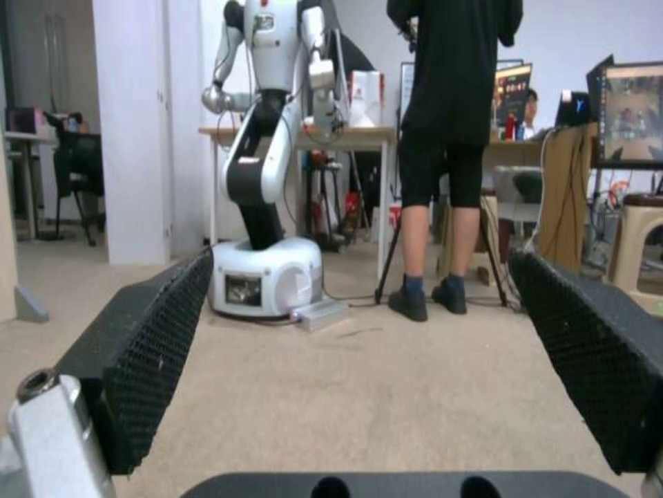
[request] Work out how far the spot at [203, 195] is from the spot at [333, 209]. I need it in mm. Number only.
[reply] 961
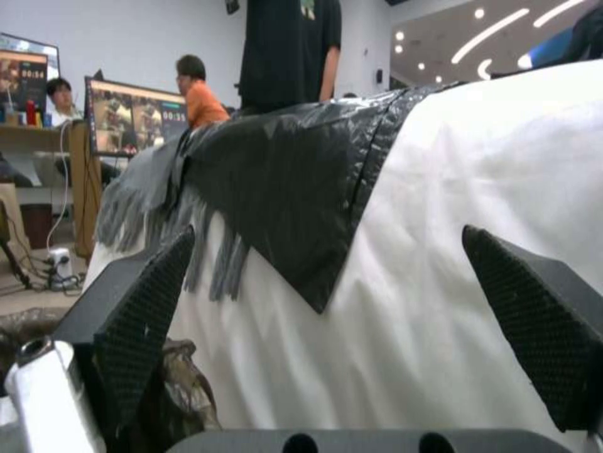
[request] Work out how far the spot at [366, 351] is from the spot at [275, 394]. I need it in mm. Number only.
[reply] 108
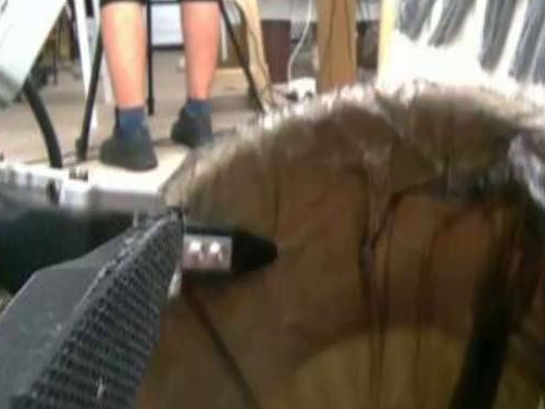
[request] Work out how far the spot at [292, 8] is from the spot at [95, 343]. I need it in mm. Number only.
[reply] 2490
